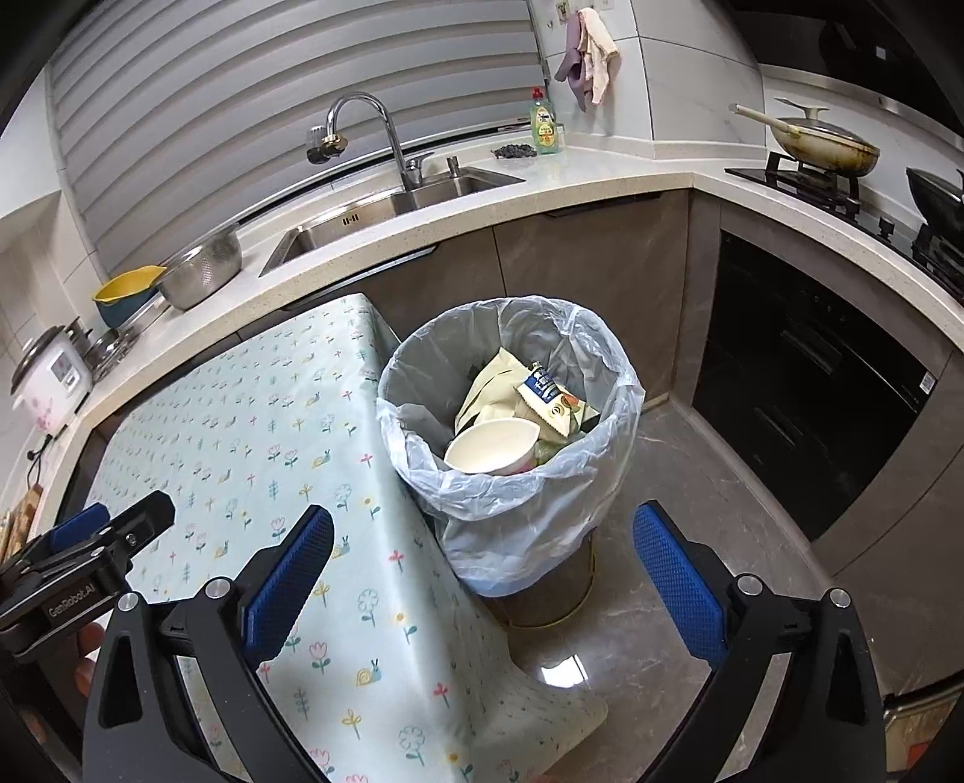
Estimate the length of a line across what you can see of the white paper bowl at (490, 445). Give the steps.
True size: about 7.6 cm
Opposite edges: (449, 446), (537, 446)
Apparent size = 537 - 449 = 88 px
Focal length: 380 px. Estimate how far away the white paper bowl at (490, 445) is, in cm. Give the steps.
Distance from the camera = focal length * true size / apparent size = 380 * 7.6 / 88 = 32.8 cm
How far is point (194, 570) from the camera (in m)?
0.25
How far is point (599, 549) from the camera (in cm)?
90.4
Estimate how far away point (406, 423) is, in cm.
35.6
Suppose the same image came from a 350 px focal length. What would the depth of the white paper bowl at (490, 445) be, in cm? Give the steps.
Distance from the camera = focal length * true size / apparent size = 350 * 7.6 / 88 = 30.2 cm
